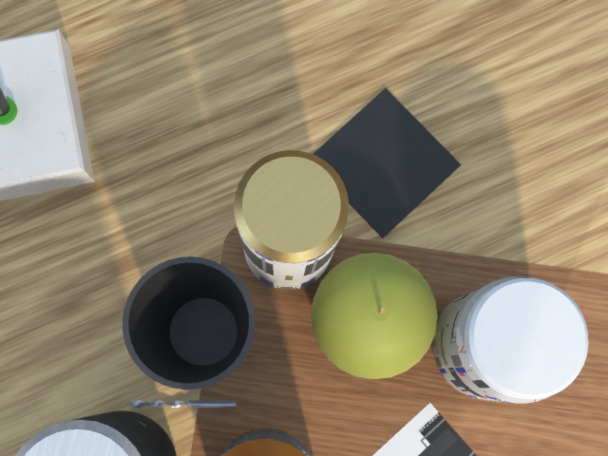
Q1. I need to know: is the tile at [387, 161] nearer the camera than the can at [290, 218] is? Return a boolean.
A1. false

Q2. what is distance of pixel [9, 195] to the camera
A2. Roughly 52.9 cm.

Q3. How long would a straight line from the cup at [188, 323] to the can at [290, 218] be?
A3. Around 14.8 cm.

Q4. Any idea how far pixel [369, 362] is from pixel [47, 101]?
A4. Estimated: 23.8 cm.

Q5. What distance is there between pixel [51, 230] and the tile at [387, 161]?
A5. 20.8 cm or so.

